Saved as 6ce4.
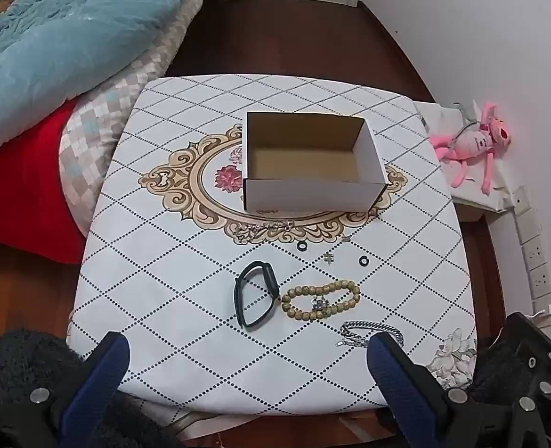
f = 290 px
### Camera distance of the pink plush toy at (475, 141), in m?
about 0.771 metres

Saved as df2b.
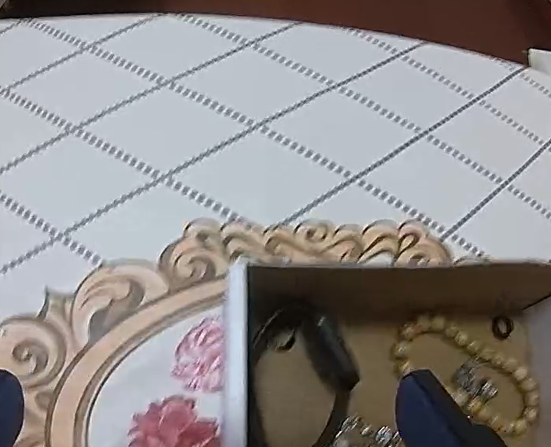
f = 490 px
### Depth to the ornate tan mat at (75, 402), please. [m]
about 0.198 metres

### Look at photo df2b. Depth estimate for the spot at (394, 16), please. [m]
about 1.013 metres

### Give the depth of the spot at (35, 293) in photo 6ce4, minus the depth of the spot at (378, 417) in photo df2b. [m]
0.469 metres

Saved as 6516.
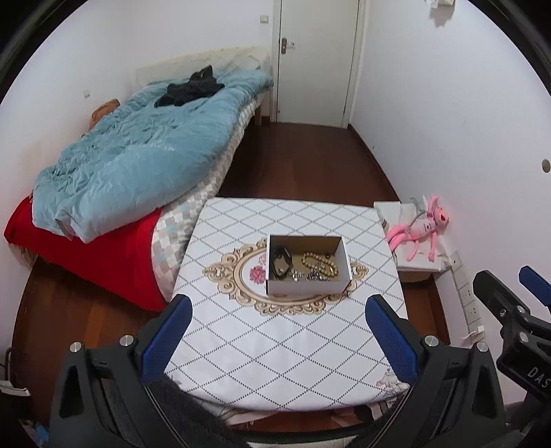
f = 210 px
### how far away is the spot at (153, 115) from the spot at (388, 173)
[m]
about 1.745 metres

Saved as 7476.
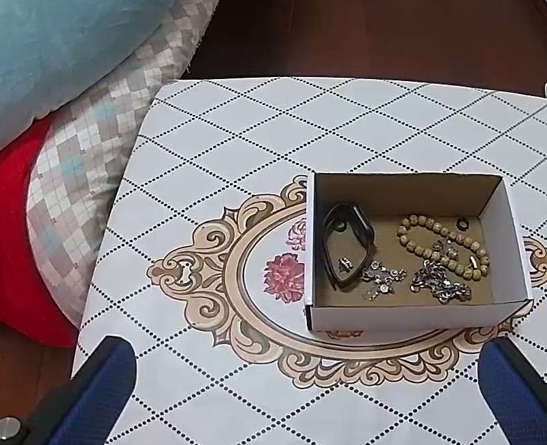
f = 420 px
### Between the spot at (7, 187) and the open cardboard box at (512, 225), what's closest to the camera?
the open cardboard box at (512, 225)

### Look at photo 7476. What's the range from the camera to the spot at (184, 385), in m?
about 0.340 metres

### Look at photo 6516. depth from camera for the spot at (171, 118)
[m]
about 1.004 metres

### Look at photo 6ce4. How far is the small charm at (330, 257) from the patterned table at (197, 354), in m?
about 0.200 metres

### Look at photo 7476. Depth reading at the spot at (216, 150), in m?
about 0.463 metres

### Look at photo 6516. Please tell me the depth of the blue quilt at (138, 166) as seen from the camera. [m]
about 0.493 metres

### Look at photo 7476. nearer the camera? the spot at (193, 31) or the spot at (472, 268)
the spot at (472, 268)

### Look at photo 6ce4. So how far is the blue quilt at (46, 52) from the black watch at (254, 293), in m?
about 0.549 metres

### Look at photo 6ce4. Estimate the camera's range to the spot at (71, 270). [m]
about 0.738 metres

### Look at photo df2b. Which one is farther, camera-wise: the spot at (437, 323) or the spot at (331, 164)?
the spot at (331, 164)

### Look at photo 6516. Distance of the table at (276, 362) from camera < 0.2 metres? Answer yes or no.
no

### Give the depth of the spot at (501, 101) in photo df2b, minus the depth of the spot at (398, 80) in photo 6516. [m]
-0.712 metres

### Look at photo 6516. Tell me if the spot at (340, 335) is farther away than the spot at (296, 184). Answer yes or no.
no

